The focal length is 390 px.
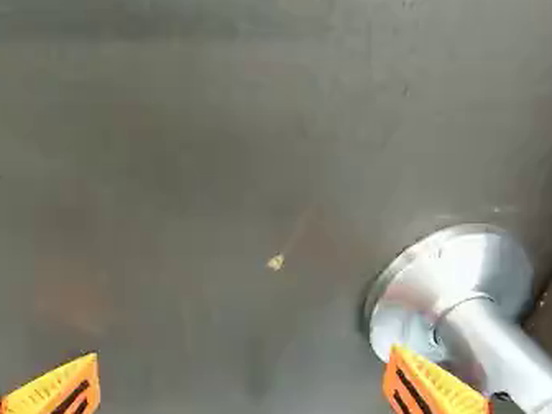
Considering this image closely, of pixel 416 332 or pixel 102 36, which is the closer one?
pixel 102 36

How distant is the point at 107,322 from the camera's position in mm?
159

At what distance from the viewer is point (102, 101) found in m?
0.127

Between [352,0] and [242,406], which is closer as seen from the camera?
[352,0]

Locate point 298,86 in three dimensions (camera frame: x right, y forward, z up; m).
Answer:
(0.007, 0.144, 0.040)

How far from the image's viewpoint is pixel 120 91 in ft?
0.420

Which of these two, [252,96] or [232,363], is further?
[232,363]

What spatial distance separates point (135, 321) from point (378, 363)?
5.43 inches

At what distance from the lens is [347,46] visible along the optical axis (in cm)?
14.4

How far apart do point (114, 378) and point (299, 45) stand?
16.2 cm

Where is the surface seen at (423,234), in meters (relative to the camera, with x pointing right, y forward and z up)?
(0.066, 0.186, -0.013)

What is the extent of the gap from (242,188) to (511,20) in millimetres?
109

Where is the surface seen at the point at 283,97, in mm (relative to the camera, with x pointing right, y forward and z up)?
(2, 144, 37)

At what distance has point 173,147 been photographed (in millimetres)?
139

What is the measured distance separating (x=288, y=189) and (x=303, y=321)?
7.0cm

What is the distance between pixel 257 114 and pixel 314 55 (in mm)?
26

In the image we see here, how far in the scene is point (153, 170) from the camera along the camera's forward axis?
0.461 feet

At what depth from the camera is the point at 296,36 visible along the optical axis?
0.138 metres

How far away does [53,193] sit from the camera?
13.3 centimetres

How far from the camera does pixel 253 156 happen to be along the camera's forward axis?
0.149m

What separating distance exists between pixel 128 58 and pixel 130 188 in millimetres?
42
